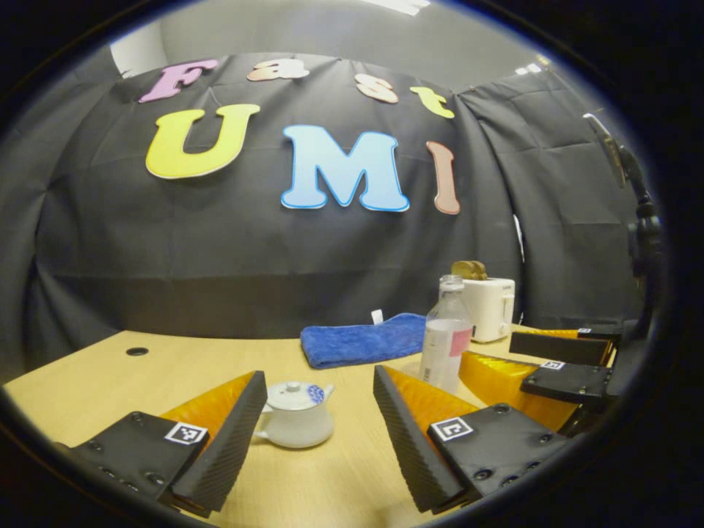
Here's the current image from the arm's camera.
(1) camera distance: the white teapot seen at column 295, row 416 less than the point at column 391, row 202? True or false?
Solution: true
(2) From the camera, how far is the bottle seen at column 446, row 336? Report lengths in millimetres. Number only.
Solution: 248
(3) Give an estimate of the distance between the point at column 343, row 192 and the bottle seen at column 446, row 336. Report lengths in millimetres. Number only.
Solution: 514
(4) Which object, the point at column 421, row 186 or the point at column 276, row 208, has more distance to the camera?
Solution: point at column 421, row 186
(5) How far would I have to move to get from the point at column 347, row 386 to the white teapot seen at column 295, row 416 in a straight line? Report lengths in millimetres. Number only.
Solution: 184
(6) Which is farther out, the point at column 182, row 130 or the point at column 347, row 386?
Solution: point at column 182, row 130
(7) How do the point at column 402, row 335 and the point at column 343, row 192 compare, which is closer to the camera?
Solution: point at column 402, row 335
